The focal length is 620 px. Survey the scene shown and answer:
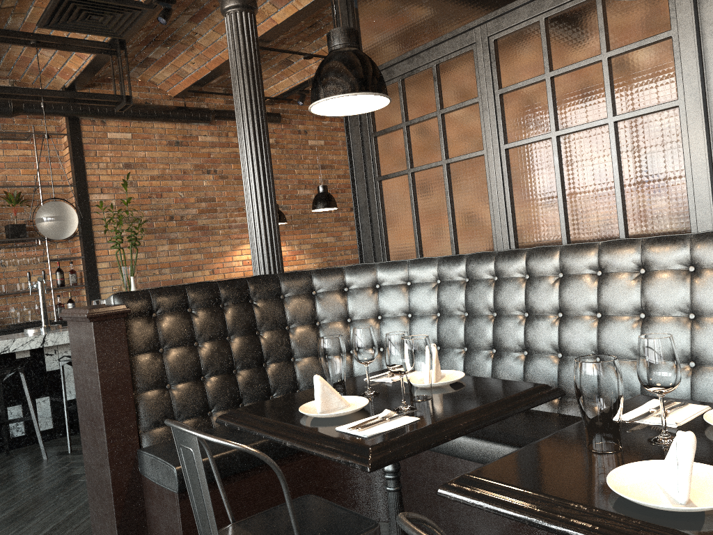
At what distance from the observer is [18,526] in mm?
3334

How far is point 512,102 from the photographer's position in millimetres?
3353

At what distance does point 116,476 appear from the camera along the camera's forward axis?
8.93ft

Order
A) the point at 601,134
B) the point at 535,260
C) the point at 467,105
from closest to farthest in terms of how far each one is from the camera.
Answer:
the point at 535,260 < the point at 601,134 < the point at 467,105

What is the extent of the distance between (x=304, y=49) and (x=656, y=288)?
5.63 metres

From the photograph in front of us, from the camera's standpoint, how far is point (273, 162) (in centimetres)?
866

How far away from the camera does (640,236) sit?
2874 mm

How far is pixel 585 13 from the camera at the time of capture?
298 cm

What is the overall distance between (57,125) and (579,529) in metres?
7.65

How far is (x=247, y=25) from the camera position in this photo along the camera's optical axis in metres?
3.89

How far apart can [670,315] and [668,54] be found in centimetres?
120

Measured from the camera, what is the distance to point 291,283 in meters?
3.42

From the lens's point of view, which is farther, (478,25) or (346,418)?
(478,25)

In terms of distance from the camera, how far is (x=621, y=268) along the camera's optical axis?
247 cm

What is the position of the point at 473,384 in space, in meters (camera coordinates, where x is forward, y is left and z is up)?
(2.19, -0.42, -0.42)

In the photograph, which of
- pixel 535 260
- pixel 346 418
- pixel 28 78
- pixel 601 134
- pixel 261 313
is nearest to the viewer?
pixel 346 418

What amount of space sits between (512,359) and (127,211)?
17.3 feet

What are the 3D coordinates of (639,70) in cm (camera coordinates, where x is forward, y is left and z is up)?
(280, -129, 90)

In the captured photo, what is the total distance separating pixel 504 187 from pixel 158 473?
227 centimetres

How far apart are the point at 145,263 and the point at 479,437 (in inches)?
233

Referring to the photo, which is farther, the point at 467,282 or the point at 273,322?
the point at 273,322

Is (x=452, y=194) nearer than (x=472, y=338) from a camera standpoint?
No

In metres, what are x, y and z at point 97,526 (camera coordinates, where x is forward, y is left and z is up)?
(2.95, 1.24, -1.24)
